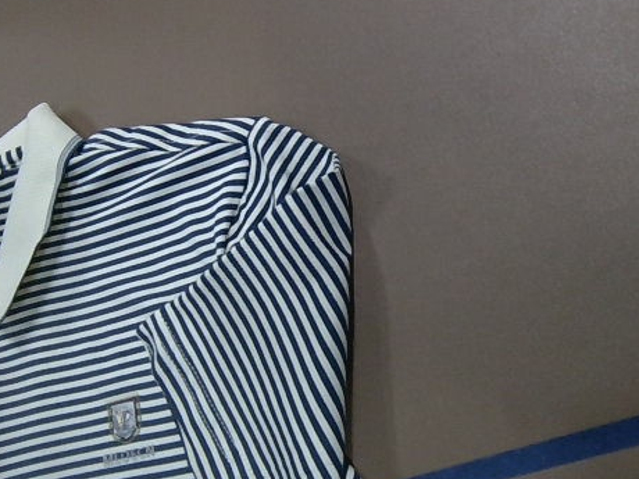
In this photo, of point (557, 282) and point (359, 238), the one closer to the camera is point (557, 282).
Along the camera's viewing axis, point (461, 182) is 27.2cm out.
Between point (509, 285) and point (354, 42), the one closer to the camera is point (509, 285).
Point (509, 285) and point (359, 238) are 7.1cm apart.
